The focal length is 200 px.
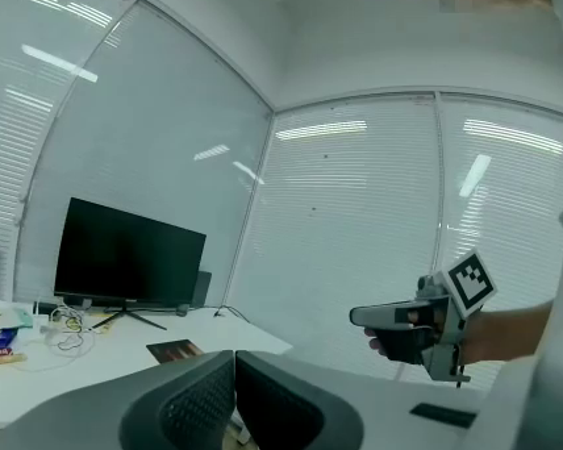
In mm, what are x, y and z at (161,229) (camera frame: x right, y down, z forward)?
(-500, 8, 734)

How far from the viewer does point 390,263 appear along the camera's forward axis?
958 mm

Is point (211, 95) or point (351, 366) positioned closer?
point (351, 366)

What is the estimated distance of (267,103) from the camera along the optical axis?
1542mm

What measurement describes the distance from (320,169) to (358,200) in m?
0.330

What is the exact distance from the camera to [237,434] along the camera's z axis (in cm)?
78.3

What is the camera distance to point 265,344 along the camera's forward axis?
912mm

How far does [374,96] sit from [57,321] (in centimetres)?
204.1

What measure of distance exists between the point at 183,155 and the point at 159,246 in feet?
1.764

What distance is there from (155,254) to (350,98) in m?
1.570

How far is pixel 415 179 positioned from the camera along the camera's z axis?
1.013 m

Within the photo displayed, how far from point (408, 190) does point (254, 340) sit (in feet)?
3.698

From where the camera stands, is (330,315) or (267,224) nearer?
(330,315)

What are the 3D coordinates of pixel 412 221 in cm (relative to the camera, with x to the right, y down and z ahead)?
(66.4, -3.1, 96.7)

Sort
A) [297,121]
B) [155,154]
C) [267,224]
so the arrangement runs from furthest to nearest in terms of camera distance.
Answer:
[297,121]
[267,224]
[155,154]

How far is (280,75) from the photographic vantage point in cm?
171.3

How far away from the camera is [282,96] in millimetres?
1672

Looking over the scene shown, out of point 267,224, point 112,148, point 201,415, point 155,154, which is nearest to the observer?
point 201,415

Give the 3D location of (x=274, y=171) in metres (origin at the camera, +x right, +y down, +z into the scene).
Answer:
(-0.046, -0.392, 1.464)

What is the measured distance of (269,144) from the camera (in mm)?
1566

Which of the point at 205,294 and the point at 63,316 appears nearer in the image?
the point at 63,316

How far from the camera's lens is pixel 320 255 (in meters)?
1.130

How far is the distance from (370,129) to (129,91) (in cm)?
133.7
